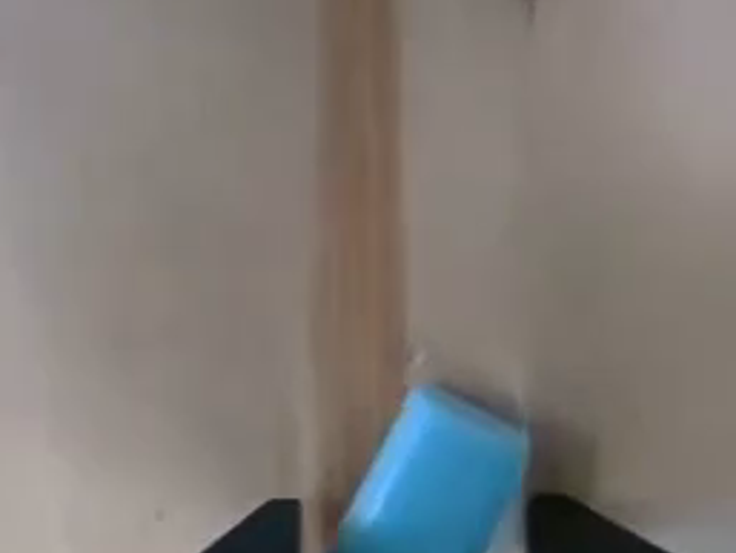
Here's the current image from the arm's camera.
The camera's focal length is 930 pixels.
### What is the Euclidean distance between the spot at pixel 7,121 and the spot at pixel 273,356 (cm)? No need to be exact.
4 cm

### Could you estimate how far the spot at pixel 21,78 is from the camera (cm)? No need to be exact.
9 cm

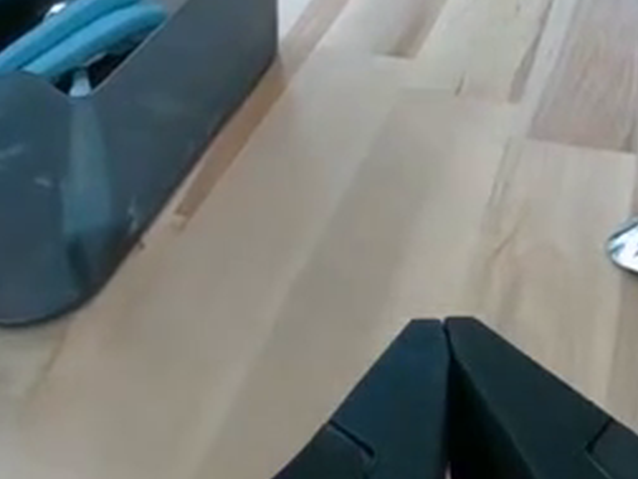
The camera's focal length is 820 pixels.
### What is the Euclidean distance between the spot at pixel 201,302 and the spot at pixel 198,330 (cm)? No need to be exact.
1 cm

### Could you estimate how far the spot at pixel 424,383 is from the camera (cm)? No need to be exact.
8 cm

